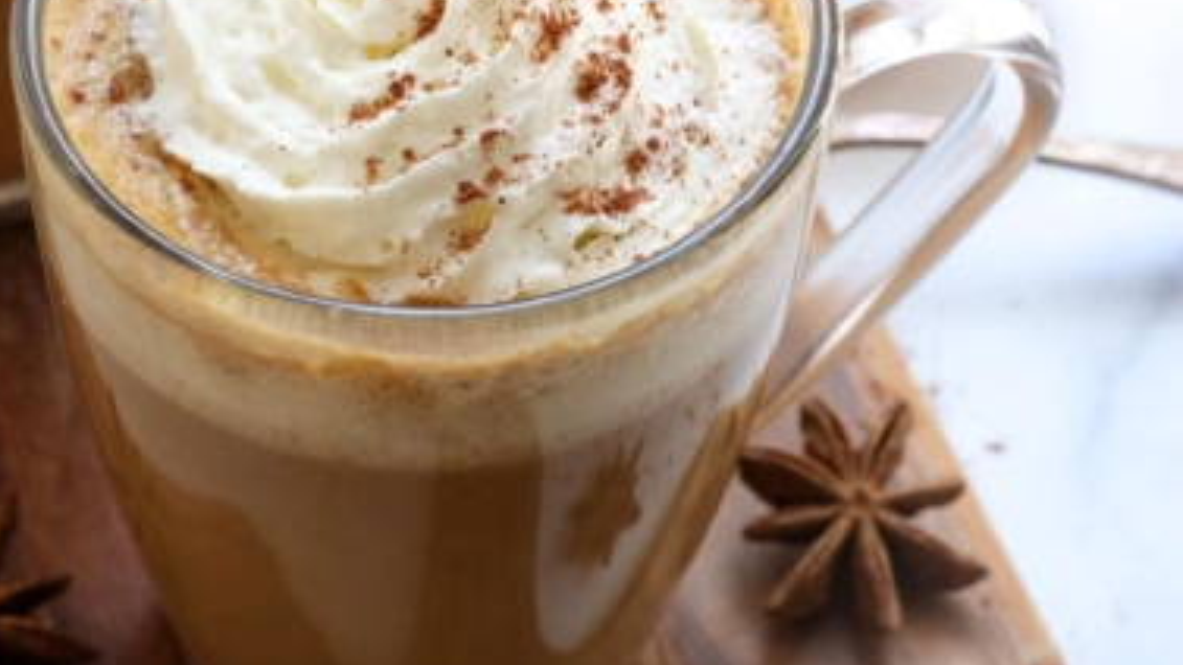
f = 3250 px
Query: Tell me the distance between the camera and the whipped cream swirl at (453, 51). Answer in inches. Leave out the unit.
Result: 13.5
Query: How far into the scene is the spot at pixel (1118, 346), counting from the camera (inches)? Leave out the unit.
Result: 17.9
Query: From the camera, how far is the glass mug at (494, 428) (inches)? Leave out the unit.
Result: 13.0
Query: Camera-to-coffee drink at (418, 252) range (inches)? Leave out the unit.
Result: 13.1
